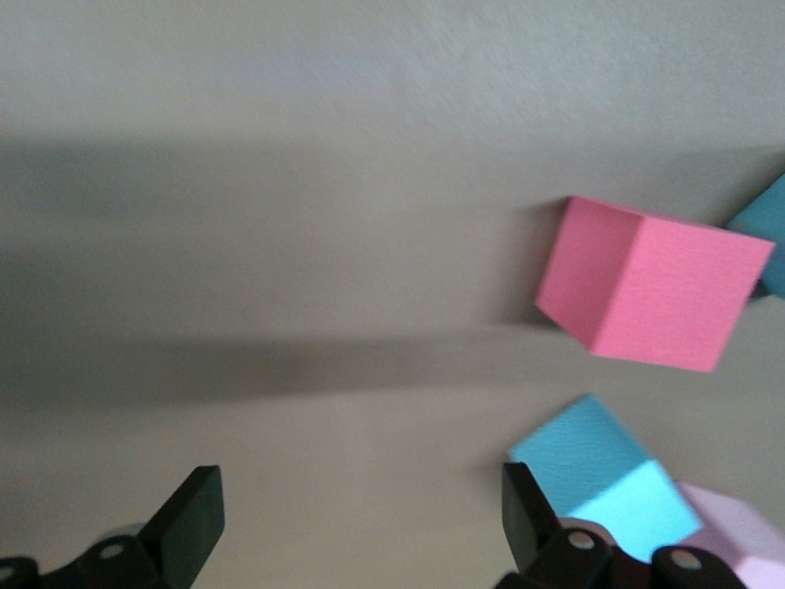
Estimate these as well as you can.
Prompt: Before grasping the blue block at pixel x=593, y=469, should you move the gripper right?
Options: Yes | No
Response: Yes

Prompt: Should you shift left or right to be lined up with the pink block at pixel x=647, y=287?
Options: right | left
Response: right

Prompt: how far ahead along the gripper direction is the blue block at pixel x=593, y=469
Options: 21 mm | 39 mm | 71 mm | 12 mm
Response: 71 mm

